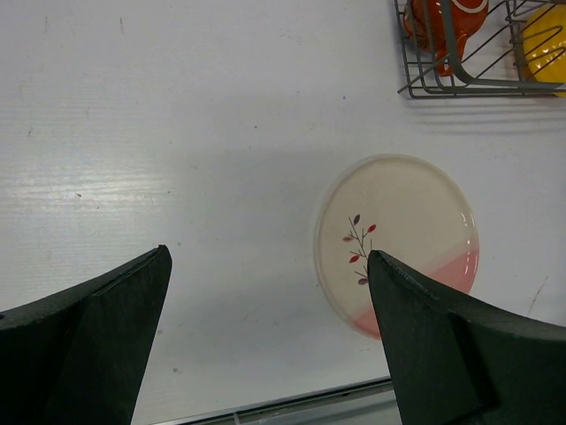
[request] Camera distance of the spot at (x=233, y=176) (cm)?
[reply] 35.4 centimeters
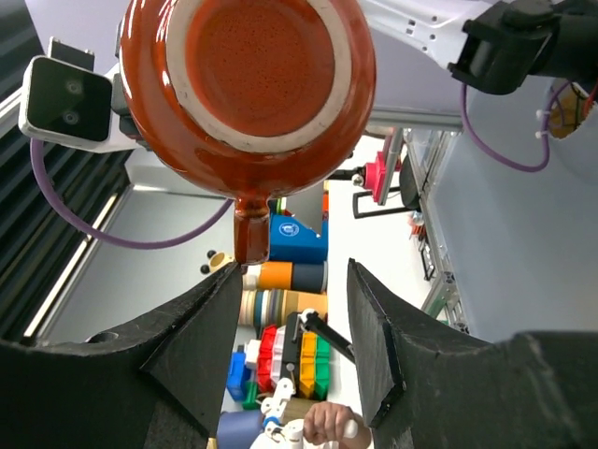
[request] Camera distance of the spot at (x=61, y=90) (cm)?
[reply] 20.4 centimeters
